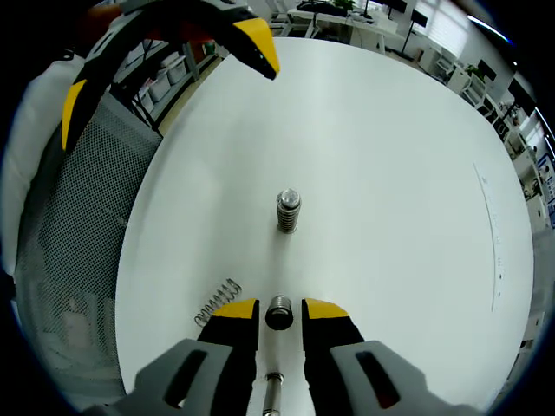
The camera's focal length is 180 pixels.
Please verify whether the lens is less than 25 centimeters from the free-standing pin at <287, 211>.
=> yes
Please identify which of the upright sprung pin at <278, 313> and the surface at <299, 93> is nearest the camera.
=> The upright sprung pin at <278, 313>, by the look of it.
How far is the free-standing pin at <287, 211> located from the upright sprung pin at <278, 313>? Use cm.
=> My estimate is 6.1 centimeters.
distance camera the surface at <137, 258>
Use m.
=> I'd estimate 0.153 meters.
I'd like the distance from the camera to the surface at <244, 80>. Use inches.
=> 10.2 inches from the camera.
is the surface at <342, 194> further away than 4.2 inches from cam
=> yes
